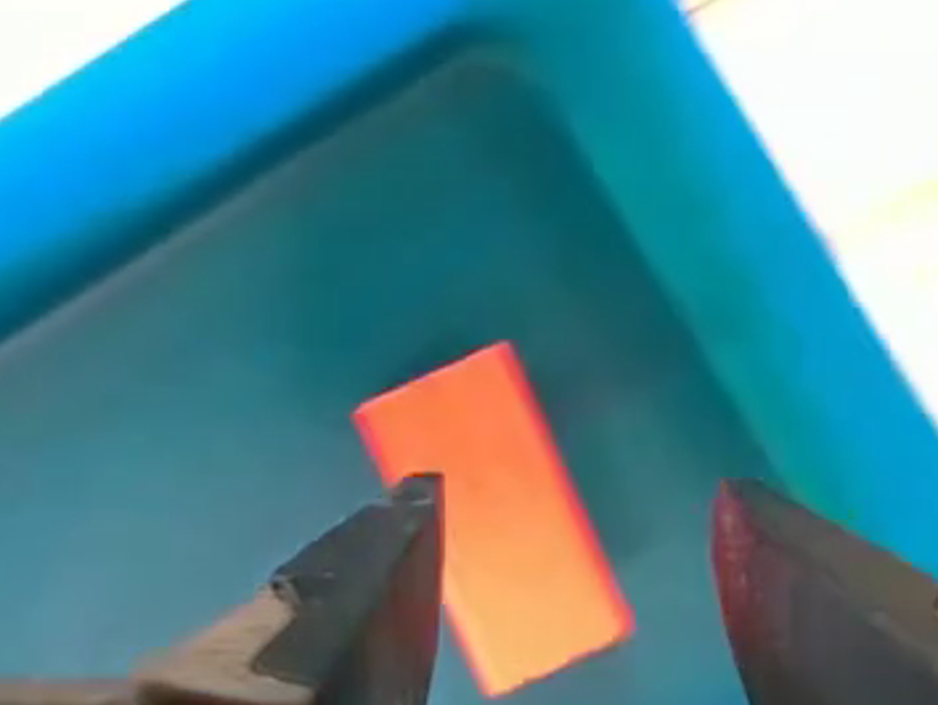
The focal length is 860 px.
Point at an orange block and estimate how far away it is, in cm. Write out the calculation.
Pixel: (536, 600)
Opposite edges: (428, 374), (561, 669)
Size in the image = √((561 - 428)² + (669 - 374)²) = 324 px
True size ≈ 6.0 cm
Depth = focal length × true size / size in the image = 860 × 6.0 / 324 = 15.9 cm
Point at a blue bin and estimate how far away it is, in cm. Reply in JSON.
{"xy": [406, 162], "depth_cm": 18.7}
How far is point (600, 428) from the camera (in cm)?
19.0
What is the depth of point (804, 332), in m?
0.152
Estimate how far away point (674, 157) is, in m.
0.161
